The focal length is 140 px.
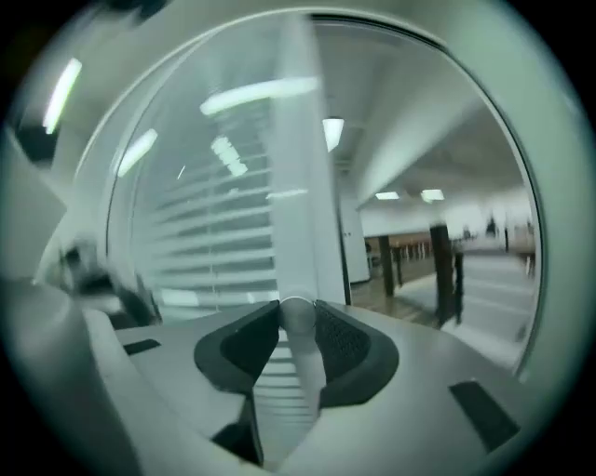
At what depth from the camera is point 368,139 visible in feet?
7.829

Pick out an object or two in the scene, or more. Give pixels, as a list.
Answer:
- clear tilt wand [297,186]

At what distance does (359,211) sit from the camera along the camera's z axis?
376.5 centimetres

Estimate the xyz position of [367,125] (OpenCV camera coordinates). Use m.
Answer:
(1.395, -2.215, 2.240)

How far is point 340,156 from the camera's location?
3.360 m

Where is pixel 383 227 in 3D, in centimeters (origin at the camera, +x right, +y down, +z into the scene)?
(302.7, -25.9, 456.0)

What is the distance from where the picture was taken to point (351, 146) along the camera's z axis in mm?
2987

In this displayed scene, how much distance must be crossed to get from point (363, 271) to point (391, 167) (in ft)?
9.219

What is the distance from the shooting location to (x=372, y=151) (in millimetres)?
2370

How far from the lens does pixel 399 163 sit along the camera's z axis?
5.425ft

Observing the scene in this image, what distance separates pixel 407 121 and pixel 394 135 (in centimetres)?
35.5

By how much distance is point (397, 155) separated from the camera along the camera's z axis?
5.503 feet

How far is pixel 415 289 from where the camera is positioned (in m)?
2.494

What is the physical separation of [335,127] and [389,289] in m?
3.387

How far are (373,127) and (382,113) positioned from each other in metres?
0.375
